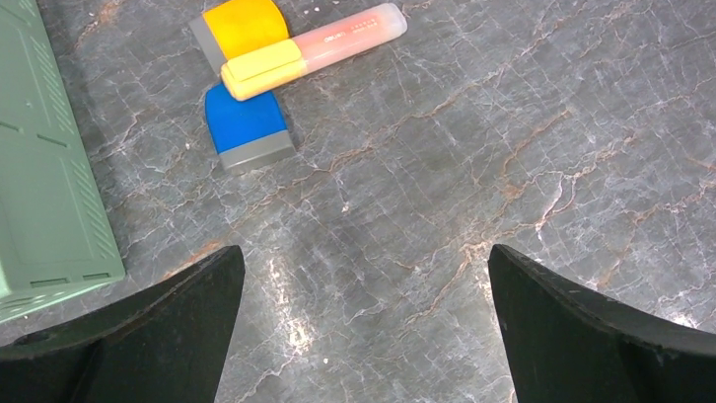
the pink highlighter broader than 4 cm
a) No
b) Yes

a)

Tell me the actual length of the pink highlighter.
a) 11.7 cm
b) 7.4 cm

a)

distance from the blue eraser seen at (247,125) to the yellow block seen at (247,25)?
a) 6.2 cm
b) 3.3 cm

a)

